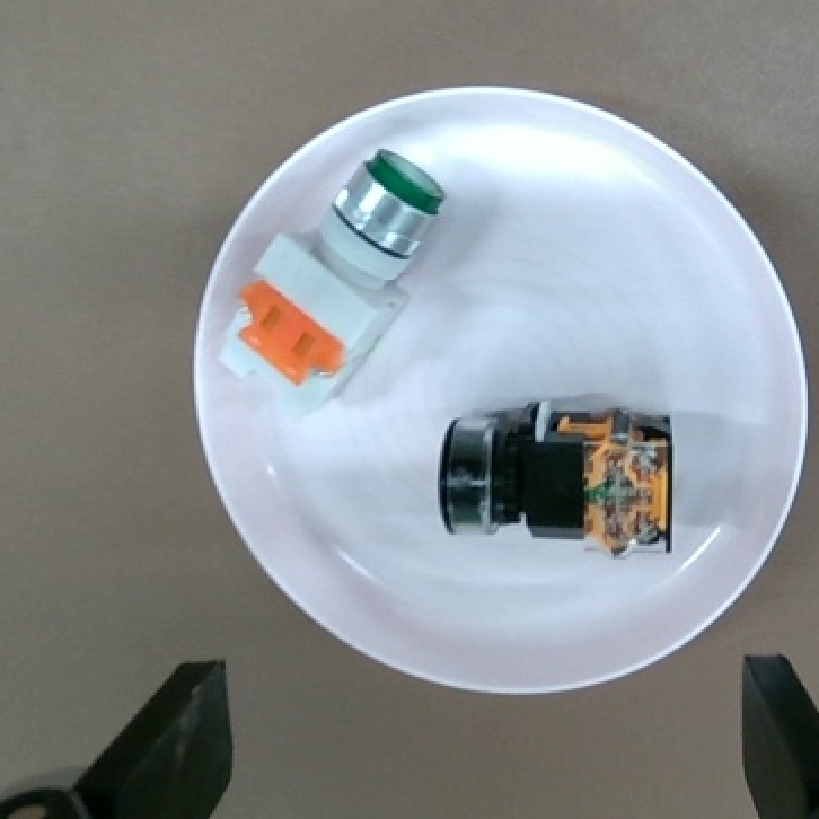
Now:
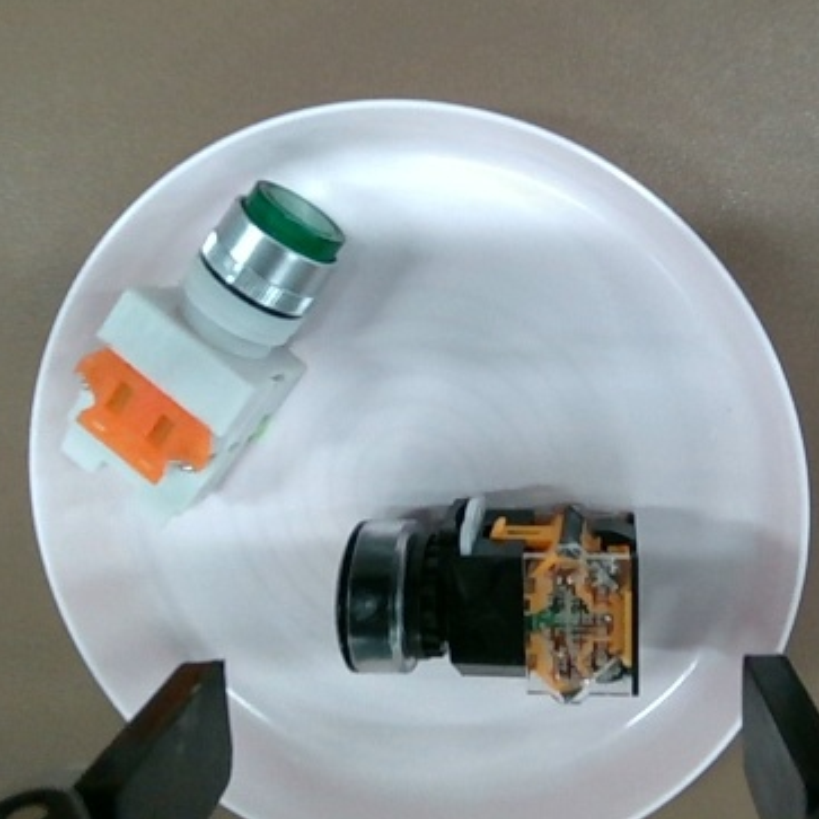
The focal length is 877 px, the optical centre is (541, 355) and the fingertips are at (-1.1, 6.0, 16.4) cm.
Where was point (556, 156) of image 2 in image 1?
[613, 132]
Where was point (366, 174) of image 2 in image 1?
[462, 144]
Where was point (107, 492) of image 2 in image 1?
[253, 394]
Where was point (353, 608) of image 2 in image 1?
[452, 482]
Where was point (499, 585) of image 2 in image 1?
[565, 465]
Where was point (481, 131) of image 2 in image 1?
[555, 111]
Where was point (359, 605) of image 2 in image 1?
[457, 480]
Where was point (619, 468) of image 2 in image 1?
[658, 381]
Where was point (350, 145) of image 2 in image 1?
[450, 121]
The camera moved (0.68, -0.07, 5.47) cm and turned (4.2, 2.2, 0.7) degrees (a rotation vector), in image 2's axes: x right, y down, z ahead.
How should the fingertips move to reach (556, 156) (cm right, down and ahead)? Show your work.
Match in image 1: (613, 132)
Lens distortion: small
With the camera's turn undone = (613, 132) rotated by (-4.2, -2.2, -0.7) degrees = (576, 199)
Shift in y = 199 - 156 = 43 px
Pixels from centre = 199 - 355 = -156 px
Depth = (focal length * move down - pixels from centre * move ahead) / shift = (877 * (-0.07) - (-156) * 5.47) / 43 = (-61.39 - (-853.32)) / 43 = 791.93 / 43 = 18.4 cm
Right of the camera = (x - centre x) * depth / focal length = (556 - 541) * 18.4 / 877 = 0.3 cm
Down from the camera = (y - centre y) * depth / focal length = (156 - 355) * 18.4 / 877 = -4.2 cm
From the fingertips = (right, down, depth) - fingertips = (0.3, -4.2, 18.4) - (-1.1, 6.0, 16.4) = (1.4, -10.2, 2.0) cm
Between the fingers? no
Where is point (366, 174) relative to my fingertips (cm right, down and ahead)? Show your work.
Match in image 1: (462, 144)
Lens distortion: small
With the camera's turn undone = (462, 144) rotated by (-4.2, -2.2, -0.7) degrees = (427, 211)
Shift in x = 427 - 366 = 61 px
Pixels from centre = 427 - 541 = -114 px
Depth = (focal length * move right - pixels from centre * move ahead) / shift = (877 * 0.68 - (-114) * 5.47) / 61 = (596.36 - (-623.58)) / 61 = 1219.94 / 61 = 20.0 cm
Right of the camera = (x - centre x) * depth / focal length = (366 - 541) * 20.0 / 877 = -4.0 cm
Down from the camera = (y - centre y) * depth / focal length = (174 - 355) * 20.0 / 877 = -4.1 cm
From the fingertips = (right, down, depth) - fingertips = (-4.0, -4.1, 20.0) - (-1.1, 6.0, 16.4) = (-2.9, -10.1, 3.6) cm
Between the fingers? no
